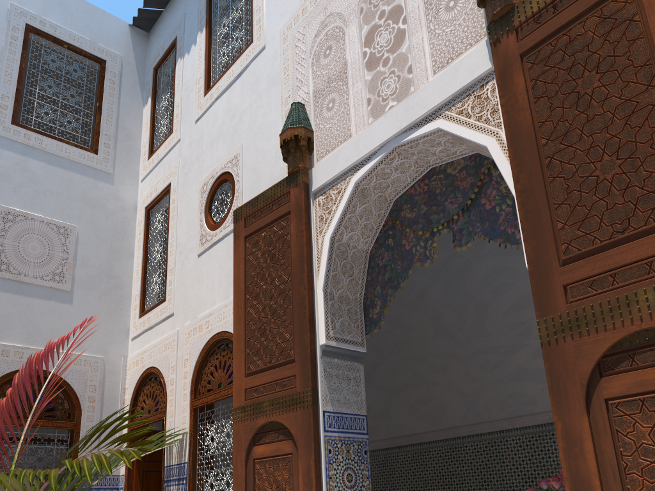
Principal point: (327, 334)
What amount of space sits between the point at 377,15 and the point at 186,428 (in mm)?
2433

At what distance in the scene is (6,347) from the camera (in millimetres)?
3801

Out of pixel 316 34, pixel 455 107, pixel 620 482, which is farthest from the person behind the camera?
pixel 316 34

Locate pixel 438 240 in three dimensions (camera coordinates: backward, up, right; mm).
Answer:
(-5187, 870, 1027)

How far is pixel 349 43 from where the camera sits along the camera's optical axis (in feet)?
9.13

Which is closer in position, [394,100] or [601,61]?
[601,61]

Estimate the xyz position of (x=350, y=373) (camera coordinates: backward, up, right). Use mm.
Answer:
(-2651, -188, 107)

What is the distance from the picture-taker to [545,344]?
65.4 inches

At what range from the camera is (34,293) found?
158 inches

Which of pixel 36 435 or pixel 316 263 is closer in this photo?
pixel 316 263

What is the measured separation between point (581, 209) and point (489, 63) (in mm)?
769

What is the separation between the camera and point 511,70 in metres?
1.92

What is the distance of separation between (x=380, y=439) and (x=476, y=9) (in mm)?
3887

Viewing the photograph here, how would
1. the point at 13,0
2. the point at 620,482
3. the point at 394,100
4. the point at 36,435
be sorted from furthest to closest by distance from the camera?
the point at 36,435
the point at 13,0
the point at 394,100
the point at 620,482

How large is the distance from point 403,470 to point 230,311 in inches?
102

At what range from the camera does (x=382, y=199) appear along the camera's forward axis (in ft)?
8.84

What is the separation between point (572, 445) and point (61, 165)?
4.30 m

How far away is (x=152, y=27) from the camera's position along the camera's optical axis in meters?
5.39

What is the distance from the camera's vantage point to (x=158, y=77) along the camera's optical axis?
5.00 m

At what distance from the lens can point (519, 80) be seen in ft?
6.19

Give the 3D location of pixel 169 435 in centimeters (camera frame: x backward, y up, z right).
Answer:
(-330, -60, -93)

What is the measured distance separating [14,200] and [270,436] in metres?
2.89

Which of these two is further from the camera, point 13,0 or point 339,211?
point 13,0
